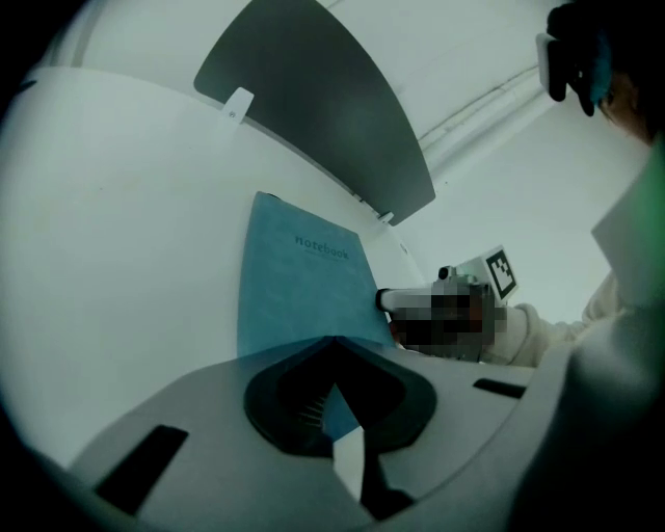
3D distance between the surface at (280, 348) and the surface at (389, 269)	0.371 m
the notebook at pixel (296, 281) z distance from camera	0.135 m
farther object (the surface at (253, 346) | the surface at (394, 123))	the surface at (394, 123)
depth at the surface at (389, 269)	0.408 m
which nearer the surface at (278, 336) vs the surface at (244, 167)	the surface at (278, 336)
viewer distance to the surface at (224, 308)	0.093 m
